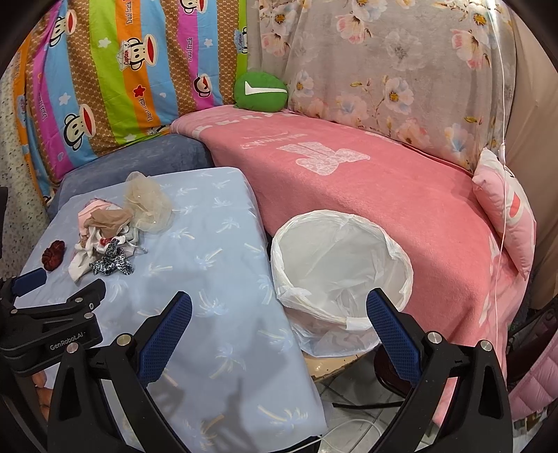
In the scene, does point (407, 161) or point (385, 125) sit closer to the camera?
point (407, 161)

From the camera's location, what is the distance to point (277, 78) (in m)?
1.158

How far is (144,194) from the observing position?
0.388 meters

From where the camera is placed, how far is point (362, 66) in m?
0.747

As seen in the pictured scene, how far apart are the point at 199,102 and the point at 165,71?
31.4cm

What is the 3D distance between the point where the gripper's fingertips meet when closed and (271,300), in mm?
170

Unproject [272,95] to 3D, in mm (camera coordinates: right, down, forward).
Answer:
(-48, -874, 1155)

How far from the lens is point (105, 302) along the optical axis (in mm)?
248

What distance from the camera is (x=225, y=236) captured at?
1.275ft

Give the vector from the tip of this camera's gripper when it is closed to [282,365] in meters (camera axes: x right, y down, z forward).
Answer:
(0.001, 0.117, 0.090)

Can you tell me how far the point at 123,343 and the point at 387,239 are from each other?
42.3 centimetres

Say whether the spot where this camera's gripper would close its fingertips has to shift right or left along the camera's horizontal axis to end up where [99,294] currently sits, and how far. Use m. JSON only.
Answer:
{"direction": "left", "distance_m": 0.154}

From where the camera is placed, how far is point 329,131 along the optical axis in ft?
2.818

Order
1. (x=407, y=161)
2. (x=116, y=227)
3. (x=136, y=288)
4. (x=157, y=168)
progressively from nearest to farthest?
(x=136, y=288)
(x=116, y=227)
(x=407, y=161)
(x=157, y=168)

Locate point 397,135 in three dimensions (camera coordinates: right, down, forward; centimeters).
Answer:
(56.3, -47.5, 85.0)

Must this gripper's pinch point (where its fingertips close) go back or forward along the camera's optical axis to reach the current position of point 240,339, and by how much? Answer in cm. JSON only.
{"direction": "forward", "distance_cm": 11.3}

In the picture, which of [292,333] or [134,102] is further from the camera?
[134,102]

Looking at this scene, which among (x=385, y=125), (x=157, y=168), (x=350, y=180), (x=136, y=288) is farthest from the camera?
(x=385, y=125)

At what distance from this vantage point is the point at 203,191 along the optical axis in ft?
1.677

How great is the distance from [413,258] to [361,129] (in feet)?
2.894

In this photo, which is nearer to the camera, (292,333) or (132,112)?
(292,333)

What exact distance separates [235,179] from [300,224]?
0.254 m

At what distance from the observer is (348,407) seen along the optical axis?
2.234ft

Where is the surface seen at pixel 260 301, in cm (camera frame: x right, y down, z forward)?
(-2.7, 9.2, 28.8)

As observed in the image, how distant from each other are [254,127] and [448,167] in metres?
0.869

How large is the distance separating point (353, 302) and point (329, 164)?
372 millimetres

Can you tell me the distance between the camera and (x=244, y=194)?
19.85 inches
